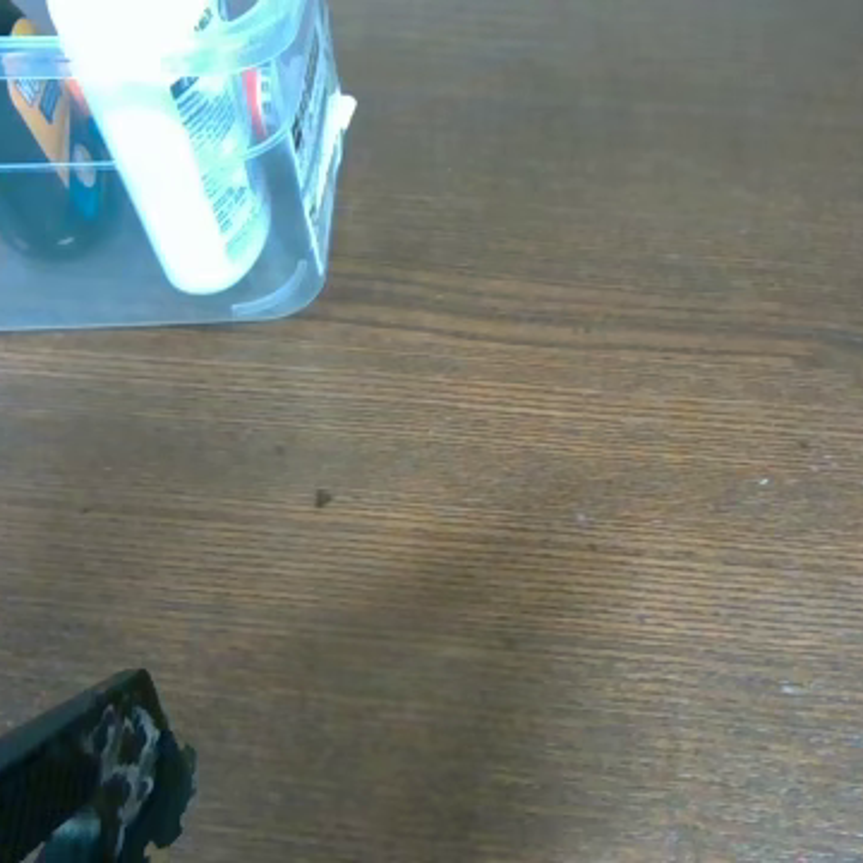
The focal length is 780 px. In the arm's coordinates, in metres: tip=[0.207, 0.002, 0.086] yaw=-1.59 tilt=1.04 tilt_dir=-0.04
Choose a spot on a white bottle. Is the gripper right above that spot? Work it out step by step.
White bottle: at (173, 121)
Where the gripper would land: (520, 830)
Gap right in the image ≈ -0.088 m
Gap up in the image ≈ 0.141 m
Image right, in the arm's axes = (cos(yaw), sin(yaw)) = (cos(-1.59), sin(-1.59)) = (-0.019, -1.000)
Image up, in the arm's axes = (-sin(yaw), cos(yaw)) = (1.000, -0.019)
Move = gap right × image right + gap up × image up = -0.088 × (-0.019, -1.000) + 0.141 × (1.000, -0.019) = (0.143, 0.085) m
Goal = tip + move = (0.207, 0.002) + (0.143, 0.085) = (0.350, 0.087) m
Distance to move = √(0.143² + 0.085²) = 0.166 m
Lined up (within 0.02 m)? 0.166 ≥ 0.02, so no
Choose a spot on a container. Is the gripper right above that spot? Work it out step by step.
Container: at (41, 180)
Where the gripper would land: (520, 830)
Gap right in the image ≈ -0.128 m
Gap up in the image ≈ 0.141 m
Image right, in the arm's axes = (cos(yaw), sin(yaw)) = (cos(-1.59), sin(-1.59)) = (-0.019, -1.000)
Image up, in the arm's axes = (-sin(yaw), cos(yaw)) = (1.000, -0.019)
Move = gap right × image right + gap up × image up = -0.128 × (-0.019, -1.000) + 0.141 × (1.000, -0.019) = (0.143, 0.125) m
Goal = tip + move = (0.207, 0.002) + (0.143, 0.125) = (0.350, 0.127) m
Distance to move = √(0.143² + 0.125²) = 0.190 m
Lined up (within 0.02 m)? 0.190 ≥ 0.02, so no
